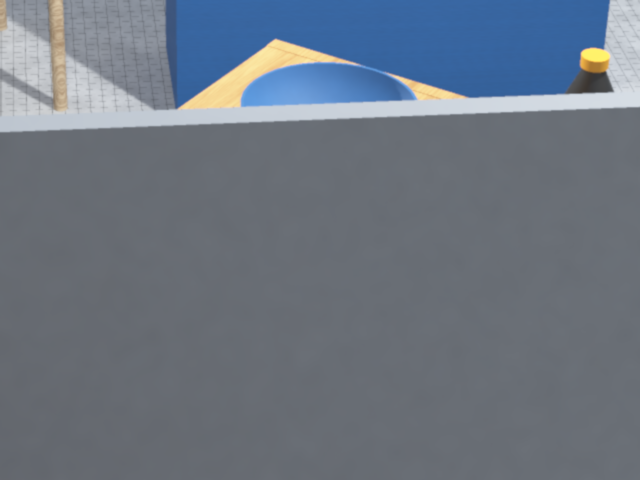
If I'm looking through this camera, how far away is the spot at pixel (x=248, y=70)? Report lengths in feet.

6.3 feet

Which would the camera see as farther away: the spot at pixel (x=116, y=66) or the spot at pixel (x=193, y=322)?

the spot at pixel (x=116, y=66)

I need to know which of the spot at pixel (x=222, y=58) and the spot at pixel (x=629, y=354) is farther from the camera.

the spot at pixel (x=222, y=58)

